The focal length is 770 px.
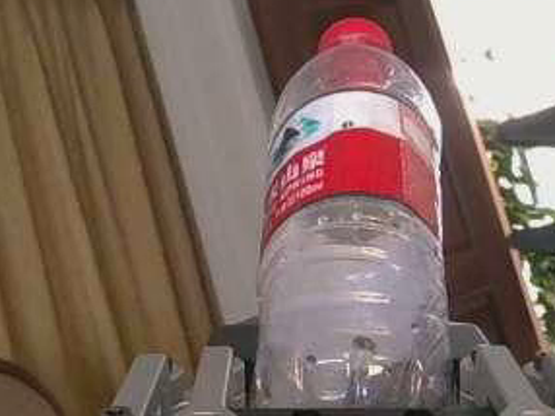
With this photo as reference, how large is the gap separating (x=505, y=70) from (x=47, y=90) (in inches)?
65.93

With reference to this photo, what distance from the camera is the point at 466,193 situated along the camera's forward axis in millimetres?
2645

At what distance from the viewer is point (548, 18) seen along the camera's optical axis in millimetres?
2580

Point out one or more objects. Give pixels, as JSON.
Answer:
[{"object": "bottle", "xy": [352, 210]}]

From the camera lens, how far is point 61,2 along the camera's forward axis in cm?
298.1

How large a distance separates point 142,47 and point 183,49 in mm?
613

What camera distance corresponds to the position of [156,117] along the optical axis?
3.110 meters

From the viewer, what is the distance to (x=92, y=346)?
2656 millimetres

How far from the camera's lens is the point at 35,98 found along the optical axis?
2.764 metres

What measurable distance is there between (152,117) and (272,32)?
0.964 meters

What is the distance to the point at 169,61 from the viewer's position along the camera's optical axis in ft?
8.556

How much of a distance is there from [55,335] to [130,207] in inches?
23.28

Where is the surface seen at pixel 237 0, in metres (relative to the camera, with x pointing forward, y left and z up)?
(2.415, 0.127, 0.661)

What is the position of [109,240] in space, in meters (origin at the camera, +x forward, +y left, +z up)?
(2.872, 0.622, -0.116)

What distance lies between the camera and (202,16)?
8.163ft
